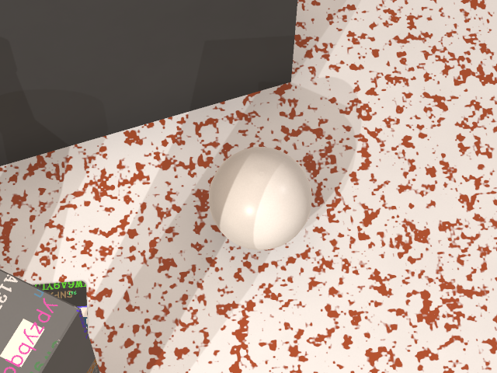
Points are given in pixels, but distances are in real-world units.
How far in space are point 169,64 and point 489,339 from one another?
0.231m

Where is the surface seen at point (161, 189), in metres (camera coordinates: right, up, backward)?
(-0.050, -0.002, -0.697)

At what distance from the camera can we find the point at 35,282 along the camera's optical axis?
26.35 inches

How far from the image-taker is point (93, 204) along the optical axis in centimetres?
69.2

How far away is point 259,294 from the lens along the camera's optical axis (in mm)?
668

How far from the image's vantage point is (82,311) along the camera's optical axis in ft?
2.168

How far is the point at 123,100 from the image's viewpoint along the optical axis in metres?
0.686

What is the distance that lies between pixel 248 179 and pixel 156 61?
0.283 feet

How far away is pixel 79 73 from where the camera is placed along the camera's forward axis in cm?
64.8

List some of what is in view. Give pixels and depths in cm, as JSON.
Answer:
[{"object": "ball", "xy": [260, 198], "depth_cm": 63.5}]

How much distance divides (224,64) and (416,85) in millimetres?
124

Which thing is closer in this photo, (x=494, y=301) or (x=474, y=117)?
(x=494, y=301)

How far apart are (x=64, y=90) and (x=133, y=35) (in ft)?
0.175

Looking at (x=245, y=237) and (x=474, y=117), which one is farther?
(x=474, y=117)

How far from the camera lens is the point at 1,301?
1.575 feet

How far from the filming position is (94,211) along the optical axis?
69.0 cm

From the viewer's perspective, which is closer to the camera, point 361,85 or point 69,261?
point 69,261

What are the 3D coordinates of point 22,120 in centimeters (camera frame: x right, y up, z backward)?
(-12.5, 3.7, -66.8)
